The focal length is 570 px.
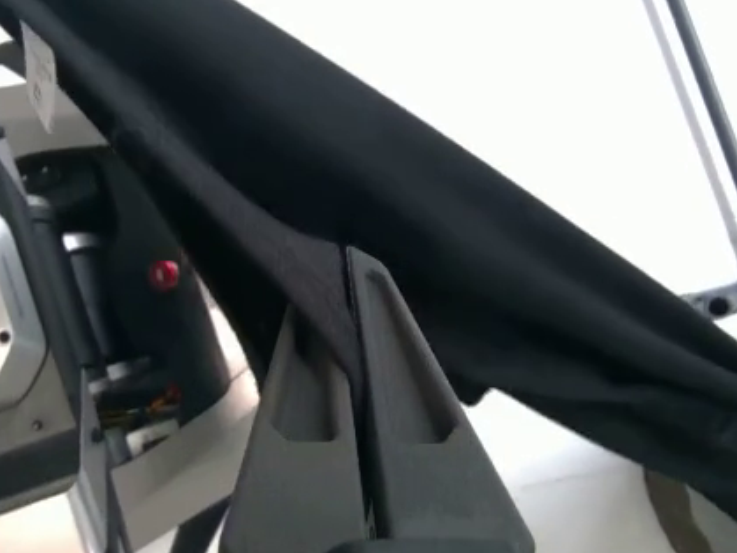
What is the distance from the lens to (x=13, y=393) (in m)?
0.33

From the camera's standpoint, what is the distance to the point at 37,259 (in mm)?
349

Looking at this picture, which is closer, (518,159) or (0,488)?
(0,488)

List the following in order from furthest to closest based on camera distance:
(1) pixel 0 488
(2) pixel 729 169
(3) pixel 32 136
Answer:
(2) pixel 729 169 > (3) pixel 32 136 > (1) pixel 0 488

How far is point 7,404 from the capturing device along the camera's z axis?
33.1 cm

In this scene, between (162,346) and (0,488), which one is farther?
(162,346)

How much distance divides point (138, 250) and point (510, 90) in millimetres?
522

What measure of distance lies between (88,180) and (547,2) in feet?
2.03

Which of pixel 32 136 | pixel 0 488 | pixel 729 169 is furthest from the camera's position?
pixel 729 169

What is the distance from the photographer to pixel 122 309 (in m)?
0.54

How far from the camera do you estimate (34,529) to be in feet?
1.01

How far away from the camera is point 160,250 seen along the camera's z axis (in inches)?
20.68

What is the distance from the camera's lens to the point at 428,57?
774mm

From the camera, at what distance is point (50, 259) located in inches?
16.50

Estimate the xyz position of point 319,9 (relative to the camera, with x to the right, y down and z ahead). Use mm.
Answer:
(-69, -364, 772)

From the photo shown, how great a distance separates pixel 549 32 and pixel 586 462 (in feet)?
1.83

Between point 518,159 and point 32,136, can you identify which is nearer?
point 32,136

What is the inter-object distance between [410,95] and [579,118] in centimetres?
21.7

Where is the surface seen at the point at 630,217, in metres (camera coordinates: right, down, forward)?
(0.329, -0.075, 0.772)

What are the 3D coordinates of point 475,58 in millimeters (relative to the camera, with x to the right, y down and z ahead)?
(138, -286, 774)

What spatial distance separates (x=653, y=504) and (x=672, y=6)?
2.038ft

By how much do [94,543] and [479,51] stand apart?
714mm

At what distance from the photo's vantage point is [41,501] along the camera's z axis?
310 millimetres
